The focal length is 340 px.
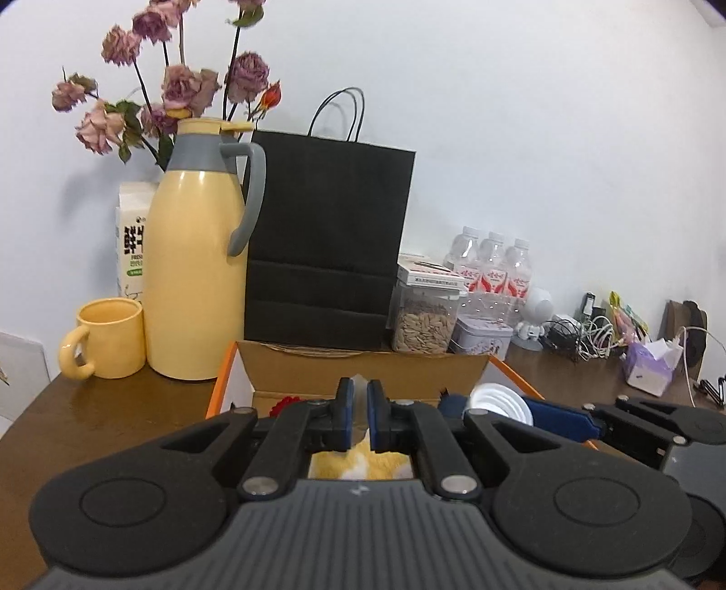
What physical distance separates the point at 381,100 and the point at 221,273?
1.412 ft

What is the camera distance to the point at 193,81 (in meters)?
0.307

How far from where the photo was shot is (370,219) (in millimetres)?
495

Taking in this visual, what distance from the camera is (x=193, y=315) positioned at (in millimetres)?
351

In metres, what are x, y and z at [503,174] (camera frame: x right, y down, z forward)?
(0.291, -0.265, 0.615)

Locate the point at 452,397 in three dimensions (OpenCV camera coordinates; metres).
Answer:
(0.088, 0.091, 0.311)

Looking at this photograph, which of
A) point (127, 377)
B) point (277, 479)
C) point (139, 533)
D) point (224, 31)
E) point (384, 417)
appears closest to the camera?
point (139, 533)

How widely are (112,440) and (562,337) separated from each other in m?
0.821

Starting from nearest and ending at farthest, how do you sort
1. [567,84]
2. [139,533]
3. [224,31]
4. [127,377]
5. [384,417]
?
[139,533] < [384,417] < [127,377] < [224,31] < [567,84]

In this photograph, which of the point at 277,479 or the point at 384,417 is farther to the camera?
the point at 384,417

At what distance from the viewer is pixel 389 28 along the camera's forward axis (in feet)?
1.607

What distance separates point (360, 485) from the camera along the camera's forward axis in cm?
6.0

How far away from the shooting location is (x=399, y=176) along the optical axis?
0.475m

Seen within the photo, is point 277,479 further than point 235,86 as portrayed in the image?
No

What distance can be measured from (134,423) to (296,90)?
1.859 ft

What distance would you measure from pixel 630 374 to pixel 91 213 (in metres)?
1.153

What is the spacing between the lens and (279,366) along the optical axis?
0.365 metres

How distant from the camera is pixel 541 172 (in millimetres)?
625

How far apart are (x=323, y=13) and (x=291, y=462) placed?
2.310 feet

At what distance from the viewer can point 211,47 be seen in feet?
1.479

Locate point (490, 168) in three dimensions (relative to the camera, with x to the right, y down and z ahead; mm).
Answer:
(259, -271, 609)

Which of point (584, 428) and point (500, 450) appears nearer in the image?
point (500, 450)

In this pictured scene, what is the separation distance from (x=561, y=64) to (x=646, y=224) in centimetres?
52.1
